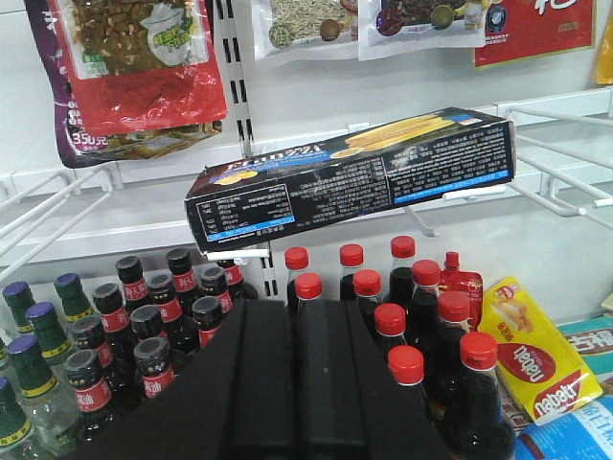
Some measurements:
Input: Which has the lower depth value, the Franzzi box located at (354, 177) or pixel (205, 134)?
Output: The Franzzi box located at (354, 177), I think.
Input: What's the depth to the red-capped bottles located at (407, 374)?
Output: Around 43.6 cm.
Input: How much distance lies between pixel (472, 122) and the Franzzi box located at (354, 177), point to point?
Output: Best guess: 8.0 cm.
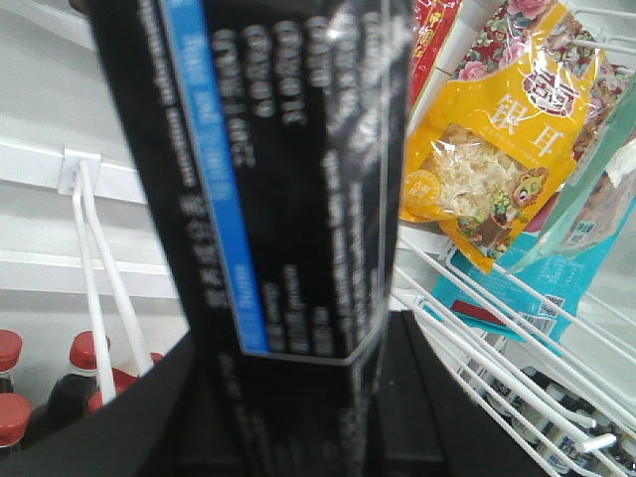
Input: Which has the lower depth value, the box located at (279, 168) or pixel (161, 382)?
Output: The box located at (279, 168), I think.
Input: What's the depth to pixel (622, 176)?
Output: Around 23.3 cm.
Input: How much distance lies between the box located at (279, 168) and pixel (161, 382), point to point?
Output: Best guess: 4.4 cm.
